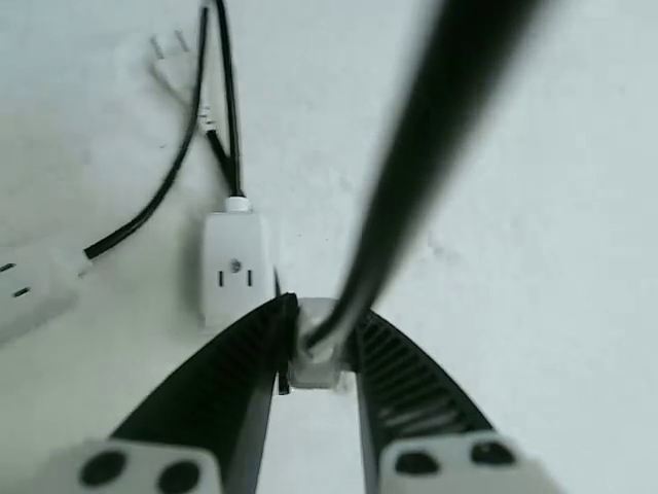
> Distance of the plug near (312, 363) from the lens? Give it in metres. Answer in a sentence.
Measured from the camera, the plug near (312, 363) is 0.120 metres away.
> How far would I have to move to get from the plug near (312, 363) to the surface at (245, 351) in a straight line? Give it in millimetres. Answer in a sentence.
The real-world distance between the plug near (312, 363) and the surface at (245, 351) is approximately 20 millimetres.
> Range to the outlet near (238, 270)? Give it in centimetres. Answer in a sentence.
From the lens, the outlet near (238, 270) is about 19.6 centimetres away.
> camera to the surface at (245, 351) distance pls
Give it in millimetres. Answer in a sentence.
From the lens, the surface at (245, 351) is about 108 millimetres away.
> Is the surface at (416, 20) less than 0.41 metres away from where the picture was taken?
Yes
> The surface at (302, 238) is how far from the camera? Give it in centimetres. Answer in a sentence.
The estimated depth of the surface at (302, 238) from the camera is 22.4 centimetres.
